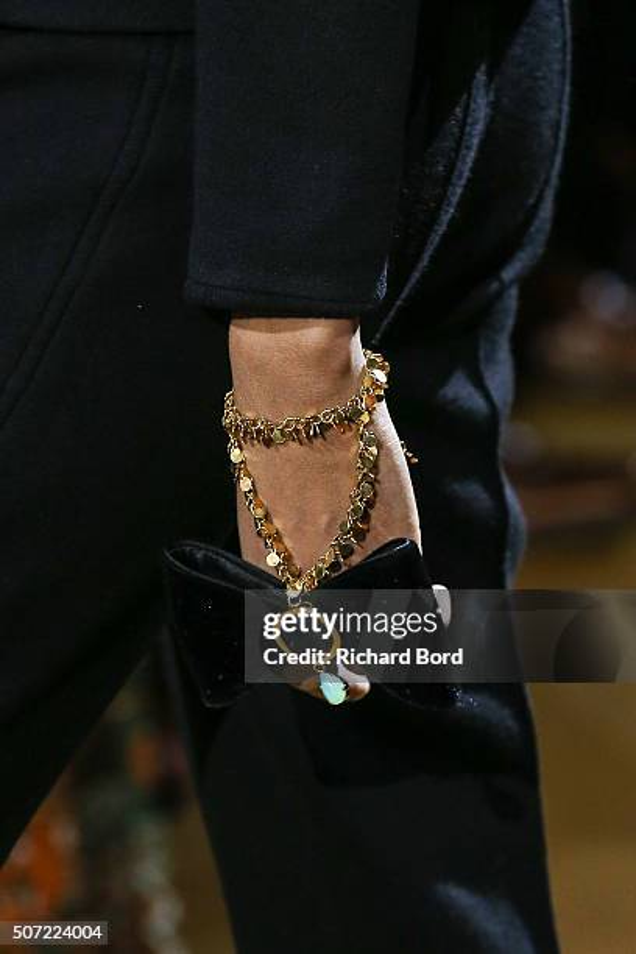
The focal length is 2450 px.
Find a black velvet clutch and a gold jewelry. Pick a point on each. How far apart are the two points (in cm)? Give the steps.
Black velvet clutch: at (223, 605), depth ≈ 106.7 cm
Gold jewelry: at (310, 432), depth ≈ 103.6 cm
Gap across the image ≈ 8.4 cm
Depth gap = 106.7 − 103.6 = 3.1 cm
Distance = √(gap across the image² + depth gap²) = √(8.4² + 3.1²) = 9.0 cm
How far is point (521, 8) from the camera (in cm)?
114.0
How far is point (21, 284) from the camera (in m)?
1.047
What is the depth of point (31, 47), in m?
1.030
